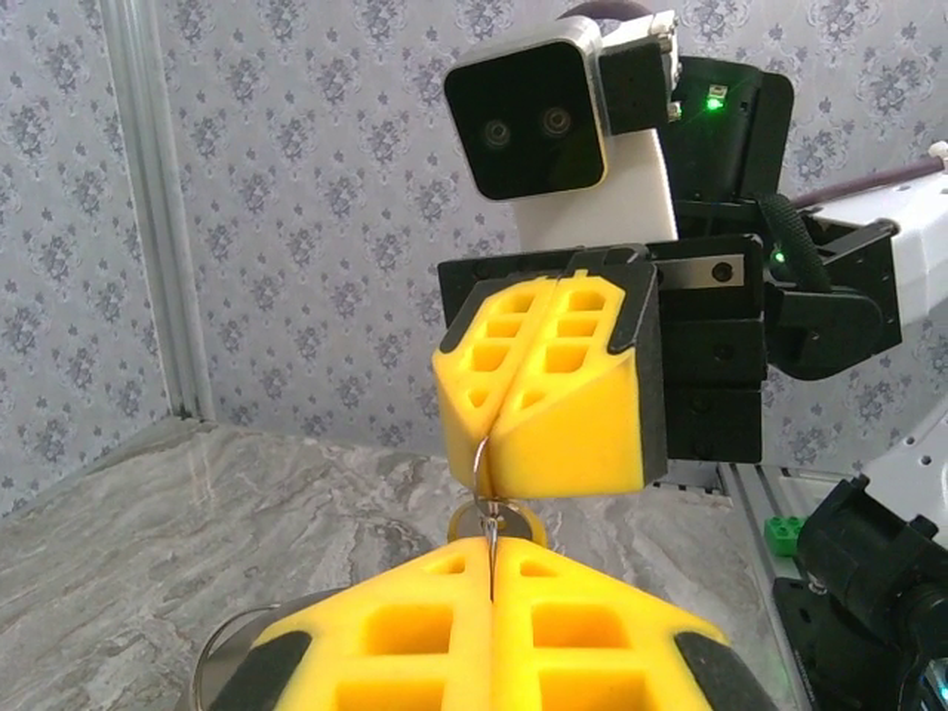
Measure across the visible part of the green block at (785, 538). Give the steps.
True size: about 3.7 cm
Edges: (785, 517), (785, 556)
Size in pixels = 556 - 517 = 39 px
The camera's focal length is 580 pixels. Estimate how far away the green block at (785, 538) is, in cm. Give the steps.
Depth = focal length * true size / size in pixels = 580 * 3.7 / 39 = 55.0 cm
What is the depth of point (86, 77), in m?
0.648
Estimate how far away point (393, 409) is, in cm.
79.2
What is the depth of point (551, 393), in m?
0.123
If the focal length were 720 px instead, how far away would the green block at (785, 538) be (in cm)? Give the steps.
Depth = focal length * true size / size in pixels = 720 * 3.7 / 39 = 68.3 cm
